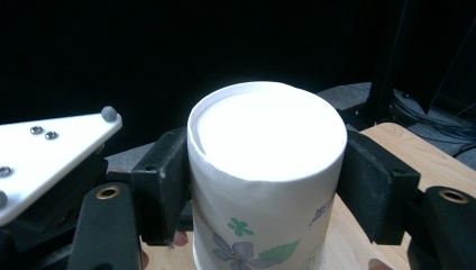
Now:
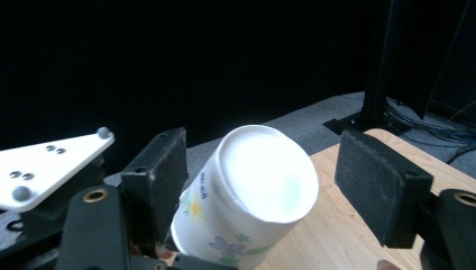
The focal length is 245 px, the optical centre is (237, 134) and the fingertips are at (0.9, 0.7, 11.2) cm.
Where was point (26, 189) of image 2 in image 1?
[1, 195]
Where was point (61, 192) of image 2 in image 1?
[52, 195]
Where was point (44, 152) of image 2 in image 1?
[28, 136]
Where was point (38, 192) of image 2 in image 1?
[19, 199]
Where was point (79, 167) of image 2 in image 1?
[77, 159]
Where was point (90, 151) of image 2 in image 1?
[92, 138]
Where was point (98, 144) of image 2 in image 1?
[102, 129]
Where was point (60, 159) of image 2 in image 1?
[50, 147]
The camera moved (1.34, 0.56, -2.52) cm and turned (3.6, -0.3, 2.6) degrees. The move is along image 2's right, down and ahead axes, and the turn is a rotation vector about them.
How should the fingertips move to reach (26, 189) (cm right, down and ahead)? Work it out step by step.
Same point in image 1: (1, 195)
Lens distortion: small
Without the rotation = (1, 195) rotated by (-3.6, 0.3, -2.6) degrees = (2, 222)
Disparity in y = 222 - 189 = 33 px
Pixels from centre = 222 - 134 = 88 px
Depth = (focal length · move down - pixels from centre · move ahead) / disparity = (245 · 0.56 - 88 · (-2.52)) / 33 = (137.2 - (-221.76)) / 33 = 358.96 / 33 = 10.9 cm
Right of the camera = (x - centre x) · depth / focal length = (26 - 237) · 10.9 / 245 = -9.4 cm
Down from the camera = (y - centre y) · depth / focal length = (189 - 134) · 10.9 / 245 = 2.4 cm
From the fingertips = (right, down, depth) - fingertips = (-9.4, 2.4, 10.9) - (0.9, 0.7, 11.2) = (-10.3, 1.7, -0.3) cm
Would the fingertips close on that exact spot? no
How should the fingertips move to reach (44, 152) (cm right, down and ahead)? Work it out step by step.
Same point in image 1: (28, 136)
Lens distortion: small
Without the rotation = (28, 136) rotated by (-3.6, 0.3, -2.6) degrees = (30, 161)
Disparity in x = 30 - 44 = -14 px
Pixels from centre = 30 - 237 = -207 px
Depth = (focal length · move right - pixels from centre · move ahead) / disparity = (245 · 1.34 - (-207) · (-2.52)) / (-14) = (328.3 - 521.64) / (-14) = -193.34 / (-14) = 13.8 cm
Right of the camera ≈ -11.0 cm
Down from the camera ≈ 1.0 cm
From the fingertips = (right, down, depth) - fingertips = (-11.0, 1.0, 13.8) - (0.9, 0.7, 11.2) = (-11.9, 0.3, 2.6) cm
Would the fingertips close on that exact spot? no
